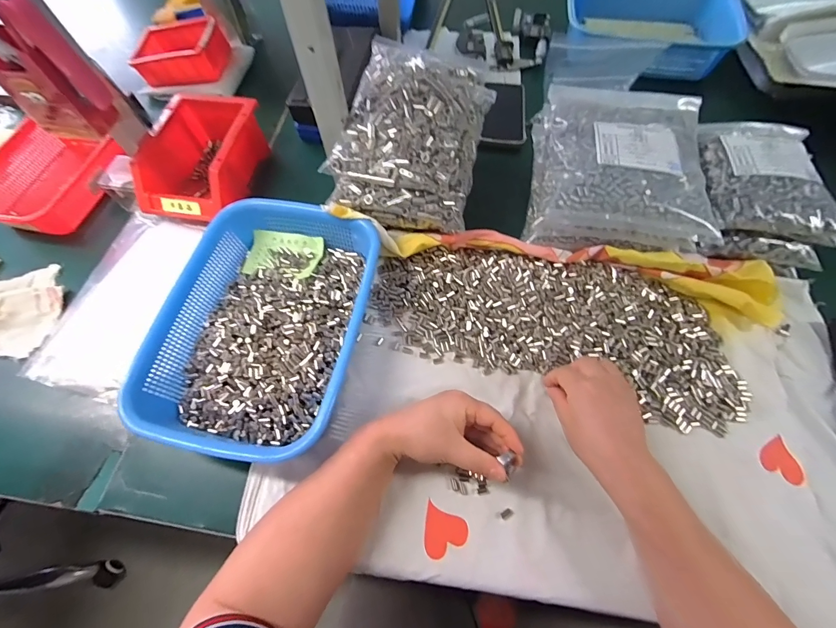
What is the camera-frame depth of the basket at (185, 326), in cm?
41.8
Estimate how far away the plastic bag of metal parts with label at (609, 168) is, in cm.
47.5
